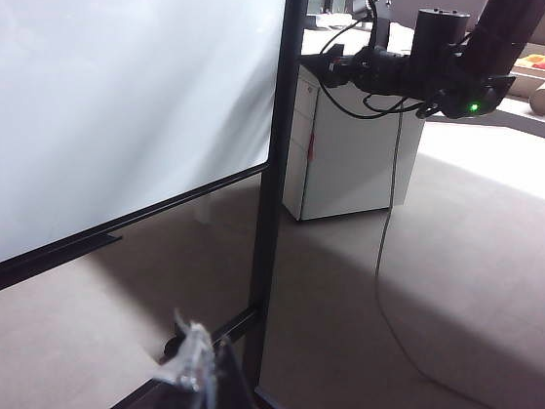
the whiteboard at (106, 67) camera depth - 0.478 m
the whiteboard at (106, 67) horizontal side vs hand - Left
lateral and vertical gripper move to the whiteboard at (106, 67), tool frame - Left: 0.154 m, down: 0.051 m
